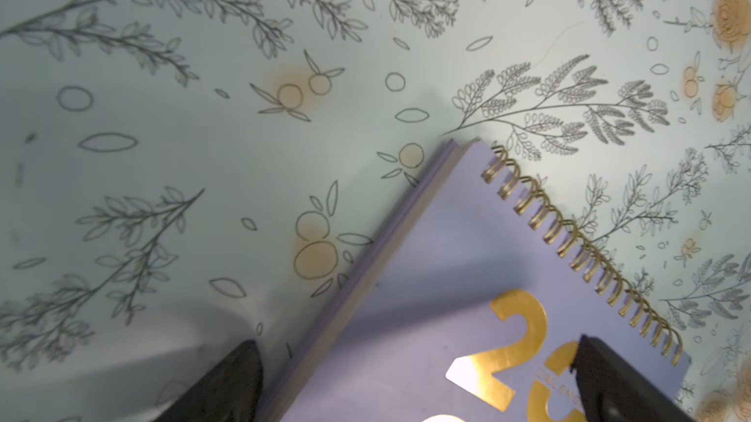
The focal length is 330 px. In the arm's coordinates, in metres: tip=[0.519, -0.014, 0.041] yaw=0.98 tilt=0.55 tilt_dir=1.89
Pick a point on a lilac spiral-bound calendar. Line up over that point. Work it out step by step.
Lilac spiral-bound calendar: pixel (429, 365)
Going straight down, the gripper lands at: (401, 328)
Gap right in the picture ~ 0.011 m
Gap up in the picture ~ -0.014 m
Picture right, in the arm's axes = (cos(yaw), sin(yaw)) = (cos(0.98), sin(0.98)) = (0.557, 0.830)
Picture up, in the arm's axes = (-sin(yaw), cos(yaw)) = (-0.830, 0.557)
Move = gap right * picture right + gap up * picture up = 0.011 * (0.557, 0.830) + (-0.014) * (-0.830, 0.557) = (0.018, 0.001) m
Goal = tip + move = (0.519, -0.014) + (0.018, 0.001) = (0.537, -0.013) m
Distance to move = sqrt(0.018**2 + 0.001**2) = 0.018 m
Lined up already (within 0.02 m)? 0.018 < 0.02, so yes
